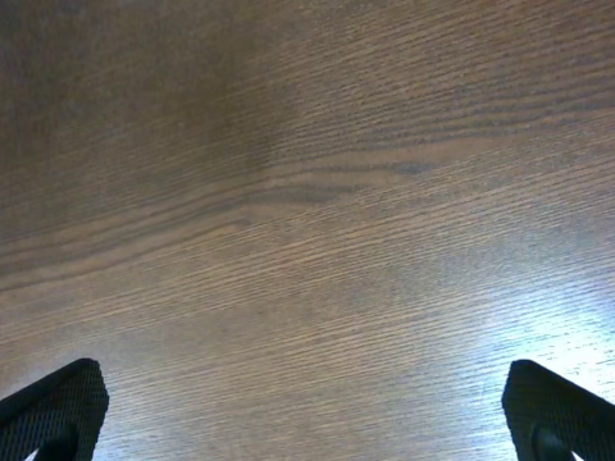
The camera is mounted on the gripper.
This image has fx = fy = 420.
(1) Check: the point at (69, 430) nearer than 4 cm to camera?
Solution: no
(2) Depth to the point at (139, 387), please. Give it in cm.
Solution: approximately 24.7 cm
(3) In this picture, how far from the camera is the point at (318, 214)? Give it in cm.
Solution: approximately 22.5 cm
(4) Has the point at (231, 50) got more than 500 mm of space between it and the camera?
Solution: no
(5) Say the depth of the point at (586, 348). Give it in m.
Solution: approximately 0.216 m
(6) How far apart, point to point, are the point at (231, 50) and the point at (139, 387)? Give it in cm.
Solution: approximately 20.2 cm
